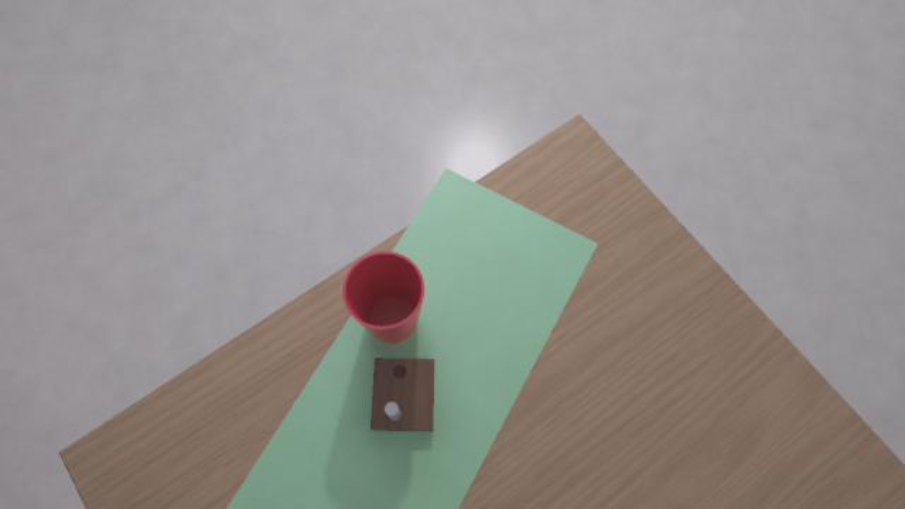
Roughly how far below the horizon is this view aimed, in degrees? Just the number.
69
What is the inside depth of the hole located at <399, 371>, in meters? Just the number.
0.007
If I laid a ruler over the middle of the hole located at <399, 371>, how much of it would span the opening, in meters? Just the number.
0.016
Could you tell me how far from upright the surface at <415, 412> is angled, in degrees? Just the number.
90
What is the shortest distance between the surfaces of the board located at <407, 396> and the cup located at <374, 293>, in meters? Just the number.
0.018
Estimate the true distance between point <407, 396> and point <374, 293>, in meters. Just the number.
0.120
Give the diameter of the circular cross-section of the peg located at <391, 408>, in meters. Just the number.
0.014
